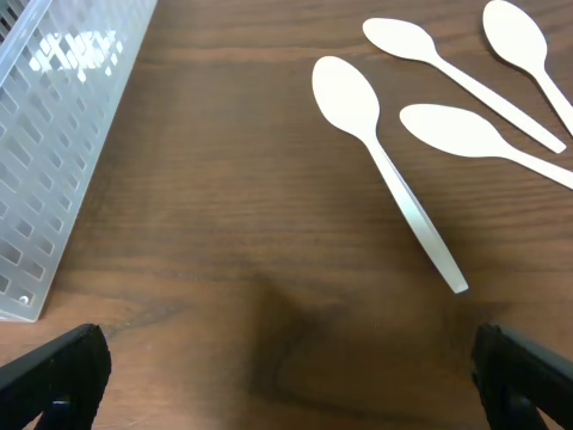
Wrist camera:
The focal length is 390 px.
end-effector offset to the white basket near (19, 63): Left: 4.8 inches; up: 2.4 inches; forward: 4.6 inches.
